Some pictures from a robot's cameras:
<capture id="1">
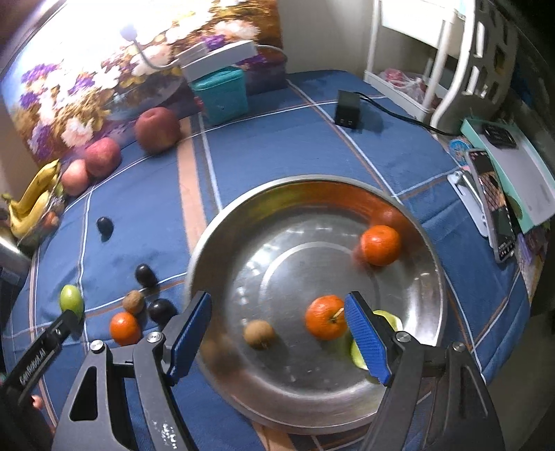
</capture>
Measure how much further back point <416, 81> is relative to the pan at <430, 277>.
6.5 inches
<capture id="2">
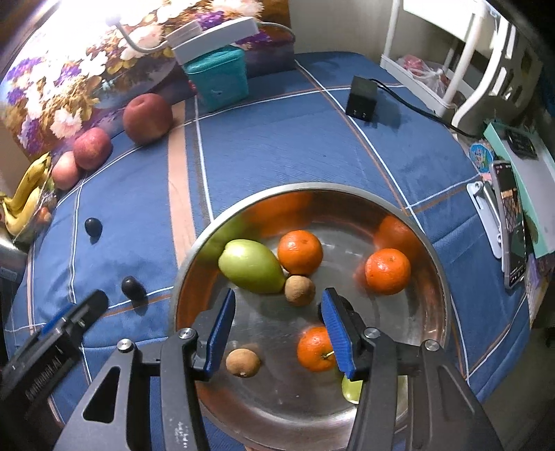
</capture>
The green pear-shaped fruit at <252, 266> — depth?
6.0 inches
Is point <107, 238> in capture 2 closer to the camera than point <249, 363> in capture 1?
no
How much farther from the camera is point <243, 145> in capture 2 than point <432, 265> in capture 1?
2.9 inches
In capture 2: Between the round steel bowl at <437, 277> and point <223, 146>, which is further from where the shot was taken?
point <223, 146>
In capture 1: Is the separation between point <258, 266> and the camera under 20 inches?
yes
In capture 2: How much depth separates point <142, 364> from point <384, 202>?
4.0 inches
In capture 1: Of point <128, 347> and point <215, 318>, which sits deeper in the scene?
point <215, 318>
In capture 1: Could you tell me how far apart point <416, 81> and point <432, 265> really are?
19.0 inches
